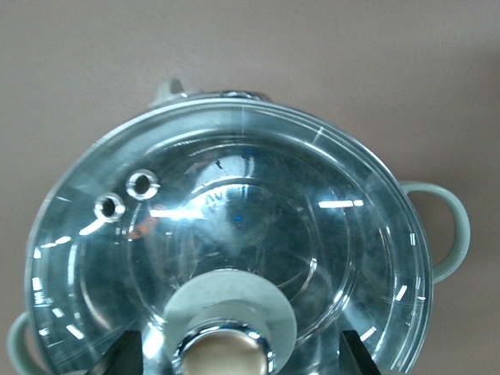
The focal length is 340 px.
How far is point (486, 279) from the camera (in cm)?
33.8
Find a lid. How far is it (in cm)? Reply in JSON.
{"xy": [214, 181], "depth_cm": 19.6}
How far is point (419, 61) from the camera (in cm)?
29.2
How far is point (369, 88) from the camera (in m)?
0.298
